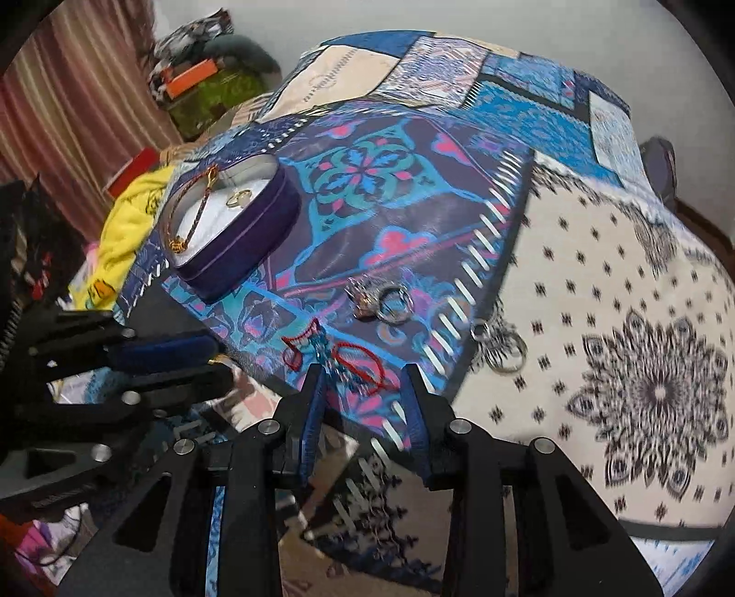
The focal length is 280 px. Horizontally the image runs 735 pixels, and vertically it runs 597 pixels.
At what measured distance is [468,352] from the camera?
0.411 ft

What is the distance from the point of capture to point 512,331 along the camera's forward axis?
126mm

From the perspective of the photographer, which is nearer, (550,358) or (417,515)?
(417,515)

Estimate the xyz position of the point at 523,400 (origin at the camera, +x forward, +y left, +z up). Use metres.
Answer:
(0.109, -0.075, -0.044)

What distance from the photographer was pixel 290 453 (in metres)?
0.070

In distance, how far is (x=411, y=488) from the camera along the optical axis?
9.5 cm

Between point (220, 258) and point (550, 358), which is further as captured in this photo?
point (220, 258)

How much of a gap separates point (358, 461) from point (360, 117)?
0.254m

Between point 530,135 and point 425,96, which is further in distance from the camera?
point 425,96

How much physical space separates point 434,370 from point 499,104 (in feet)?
1.546

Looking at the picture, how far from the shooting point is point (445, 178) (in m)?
0.154

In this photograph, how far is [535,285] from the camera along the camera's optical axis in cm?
12.9

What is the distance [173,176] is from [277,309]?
37.3 centimetres

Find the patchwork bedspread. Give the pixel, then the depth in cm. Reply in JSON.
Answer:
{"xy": [597, 299], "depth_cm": 11.6}

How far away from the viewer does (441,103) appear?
359 millimetres

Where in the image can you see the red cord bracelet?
[340, 353]

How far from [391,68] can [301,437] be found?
62.4 centimetres

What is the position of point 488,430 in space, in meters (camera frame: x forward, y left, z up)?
(0.104, -0.056, -0.054)

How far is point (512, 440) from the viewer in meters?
0.100
